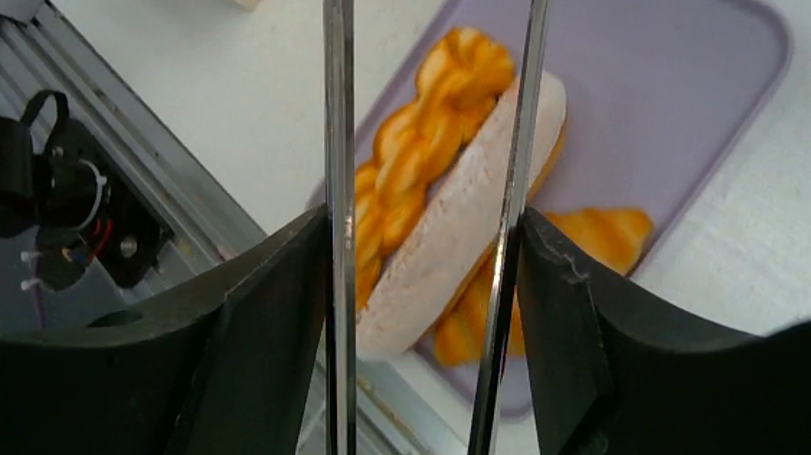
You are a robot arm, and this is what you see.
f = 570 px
Input: I need to know whether the croissant near column 463, row 75 is less than 4.3 inches from the hand's fingertips. (Y/N)
Output: N.
Input: Lateral offset, tool tip to the tray near column 667, row 59? Round it.
Output: 6 inches right.
Input: How far forward, along the gripper's axis, is the tray near column 667, row 59 from the tips of the jaws? Round it.
Output: 8 inches.
